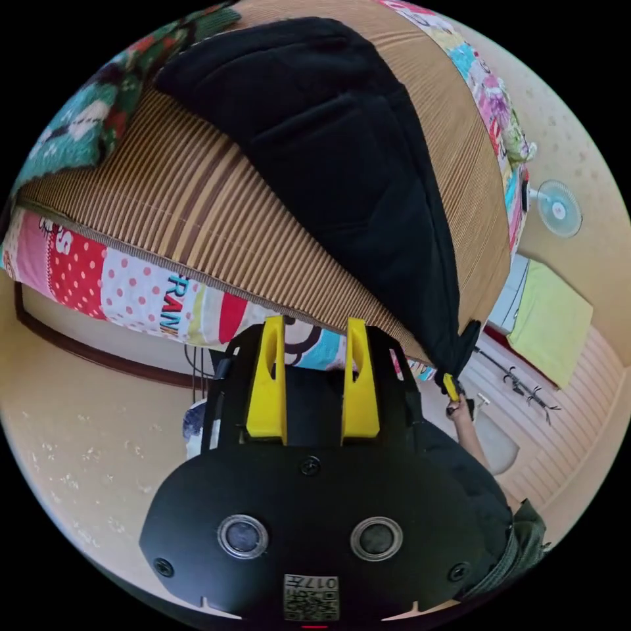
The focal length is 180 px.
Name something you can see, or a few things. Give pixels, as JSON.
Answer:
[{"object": "black pants", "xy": [342, 170]}, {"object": "striped mat", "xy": [196, 217]}]

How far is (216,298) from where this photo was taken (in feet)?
0.58
